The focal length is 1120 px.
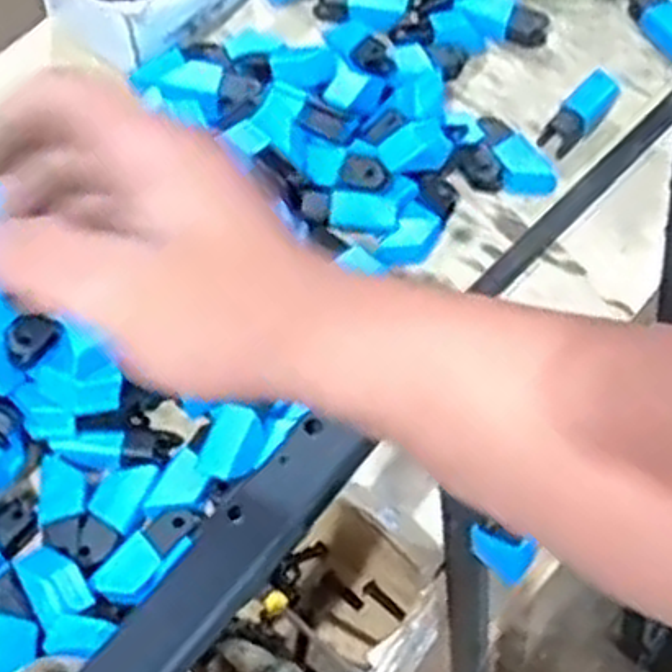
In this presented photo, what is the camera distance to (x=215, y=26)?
3.344ft

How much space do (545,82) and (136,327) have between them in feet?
2.445

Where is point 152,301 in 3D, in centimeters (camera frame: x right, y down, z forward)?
(-5.6, -1.0, 34.1)

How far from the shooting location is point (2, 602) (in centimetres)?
73.9

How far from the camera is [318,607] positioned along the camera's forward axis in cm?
74.2

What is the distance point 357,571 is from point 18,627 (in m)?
0.224

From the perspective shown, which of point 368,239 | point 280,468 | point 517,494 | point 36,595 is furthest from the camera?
point 368,239

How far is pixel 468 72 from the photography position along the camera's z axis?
1008mm

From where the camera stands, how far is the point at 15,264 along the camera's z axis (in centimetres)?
33.9

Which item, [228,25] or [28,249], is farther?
[228,25]

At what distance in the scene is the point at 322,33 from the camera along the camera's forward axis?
3.388 ft

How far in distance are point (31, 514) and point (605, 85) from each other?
1.929ft

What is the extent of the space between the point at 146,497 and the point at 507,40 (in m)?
0.540

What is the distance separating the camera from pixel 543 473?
14.26 inches

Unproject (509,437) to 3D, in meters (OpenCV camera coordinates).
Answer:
(0.055, 0.032, 0.360)

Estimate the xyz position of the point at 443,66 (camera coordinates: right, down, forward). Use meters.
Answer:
(0.096, -0.240, 1.006)

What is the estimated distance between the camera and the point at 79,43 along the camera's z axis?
1019 mm

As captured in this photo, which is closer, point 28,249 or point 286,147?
point 28,249

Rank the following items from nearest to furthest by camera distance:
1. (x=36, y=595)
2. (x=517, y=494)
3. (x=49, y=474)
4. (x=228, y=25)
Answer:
(x=517, y=494)
(x=36, y=595)
(x=49, y=474)
(x=228, y=25)

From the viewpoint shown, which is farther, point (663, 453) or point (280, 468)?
point (280, 468)

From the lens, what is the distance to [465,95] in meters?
0.996

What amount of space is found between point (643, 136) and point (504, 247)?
16.9 cm

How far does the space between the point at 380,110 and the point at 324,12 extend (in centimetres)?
16.7
